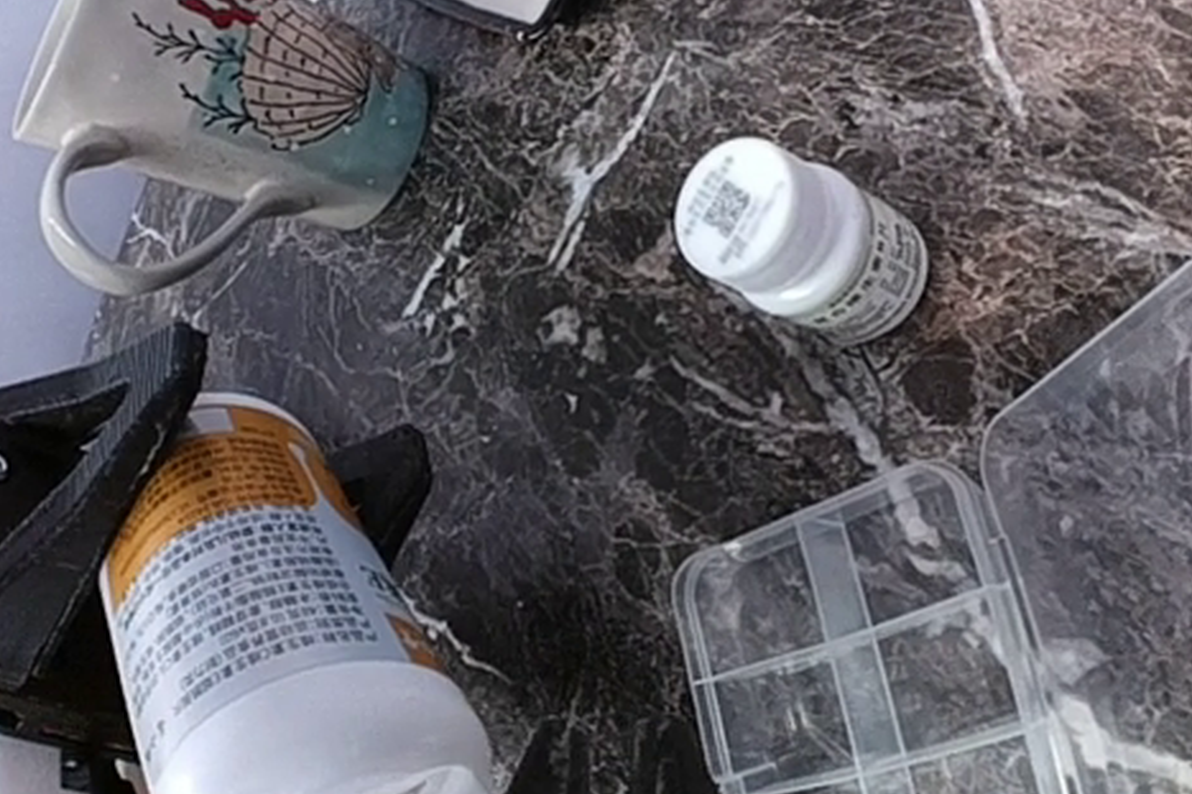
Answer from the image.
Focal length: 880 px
Is the small white-capped bottle located at column 774, row 228 more than 1 centimetre in width? yep
Horizontal direction for moving the white labelled pill bottle located at column 287, row 690 to the small white-capped bottle located at column 774, row 228? (left/right) right
Which horizontal direction in the frame leads the small white-capped bottle located at column 774, row 228 to the shell-patterned mug located at column 185, row 70? left
In comparison to the shell-patterned mug located at column 185, row 70, how is the small white-capped bottle located at column 774, row 228 placed relative to the camera: closer or farther? closer
Looking at the shell-patterned mug located at column 185, row 70, would the white labelled pill bottle located at column 287, row 690 have to come closer to the camera or go farther from it to end up there? farther
Judging by the image, which way, down or up, should the shell-patterned mug located at column 185, row 70 go to reach the white labelled pill bottle located at column 287, row 690? down
The small white-capped bottle located at column 774, row 228 remains still. In the picture, must the white labelled pill bottle located at column 287, row 690 travel down or up to get to it? up
